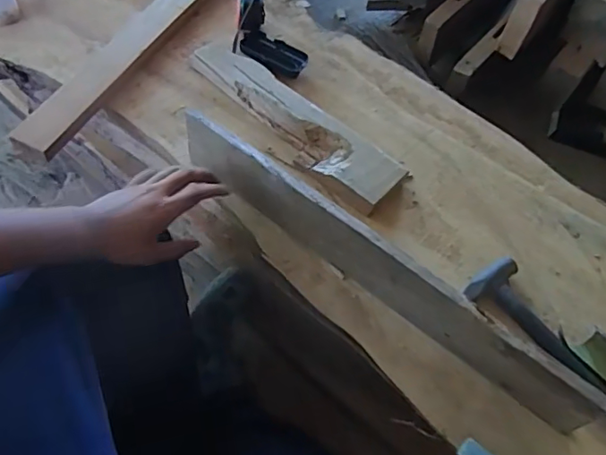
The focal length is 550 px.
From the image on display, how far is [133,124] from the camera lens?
762mm

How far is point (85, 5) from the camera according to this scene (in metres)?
0.859

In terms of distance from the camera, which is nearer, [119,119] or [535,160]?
[119,119]

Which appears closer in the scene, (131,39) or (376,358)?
(376,358)

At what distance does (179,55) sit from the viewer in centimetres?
83.9

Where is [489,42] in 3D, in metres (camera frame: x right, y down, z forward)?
(0.434, -0.438, 1.266)

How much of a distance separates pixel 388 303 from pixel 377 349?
53 millimetres

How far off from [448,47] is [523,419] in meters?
1.123

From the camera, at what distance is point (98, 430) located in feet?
1.563

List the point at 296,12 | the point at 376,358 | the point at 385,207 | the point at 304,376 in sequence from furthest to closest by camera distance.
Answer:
the point at 296,12, the point at 304,376, the point at 385,207, the point at 376,358

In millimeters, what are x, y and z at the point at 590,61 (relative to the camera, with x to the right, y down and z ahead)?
(650, -384, 1250)

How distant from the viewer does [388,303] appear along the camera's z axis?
659mm

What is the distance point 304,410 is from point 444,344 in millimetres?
307

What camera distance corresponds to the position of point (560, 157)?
4.601 ft

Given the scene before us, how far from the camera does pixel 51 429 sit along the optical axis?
0.443 meters

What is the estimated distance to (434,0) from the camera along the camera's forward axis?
4.726 ft

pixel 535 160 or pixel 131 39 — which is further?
pixel 535 160

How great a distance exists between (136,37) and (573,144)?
3.546 ft

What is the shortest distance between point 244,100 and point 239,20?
0.157 meters

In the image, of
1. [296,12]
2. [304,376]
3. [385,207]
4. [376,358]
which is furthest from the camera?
[296,12]

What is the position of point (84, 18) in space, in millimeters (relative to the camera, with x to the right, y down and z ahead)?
(-363, -346, 840)

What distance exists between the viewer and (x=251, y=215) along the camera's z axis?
69.7 centimetres

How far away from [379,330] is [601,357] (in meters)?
0.259
